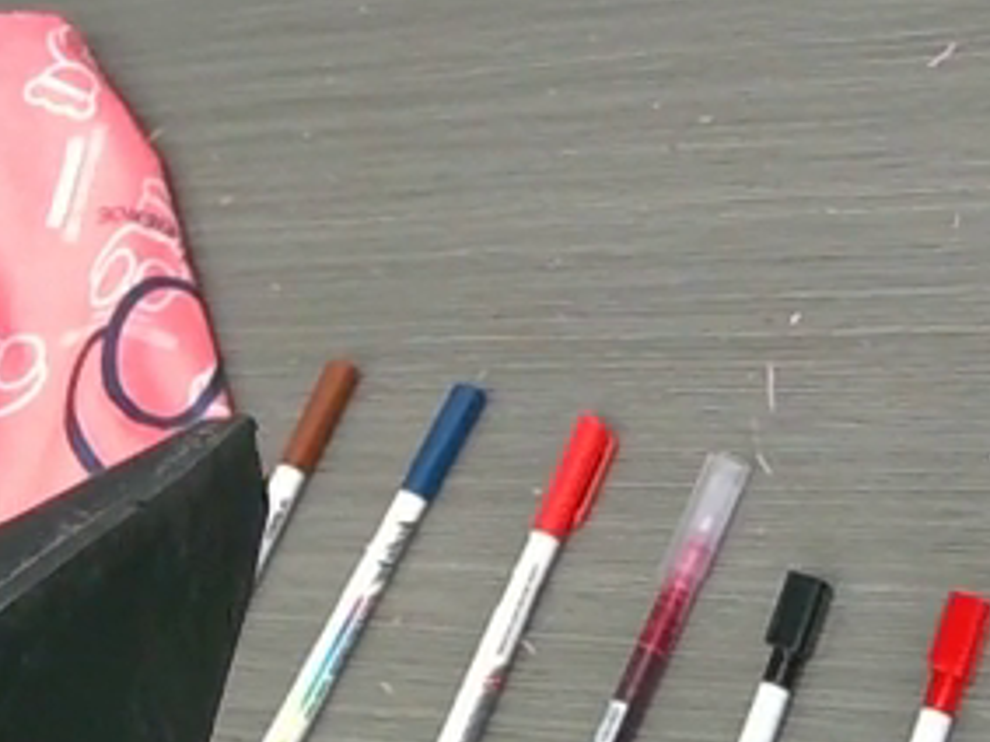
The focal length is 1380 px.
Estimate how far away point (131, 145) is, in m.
0.57
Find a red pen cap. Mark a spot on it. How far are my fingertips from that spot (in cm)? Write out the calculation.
Where the fingertips would meet: pixel (650, 450), depth ≈ 14.9 cm
Red pen cap: pixel (592, 446), depth ≈ 45.2 cm
Ahead = object depth - fingertip depth = 45.2 - 14.9 = 30.3 cm
Right of the fingertips ≈ -2.3 cm
Down from the fingertips ≈ 3.5 cm
Total distance = sqrt(ahead^2 + right^2 + down^2) = sqrt(30.3^2 + (-2.3)^2 + 3.5^2) = 30.6 cm
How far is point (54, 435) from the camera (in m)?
0.49
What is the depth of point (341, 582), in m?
0.47
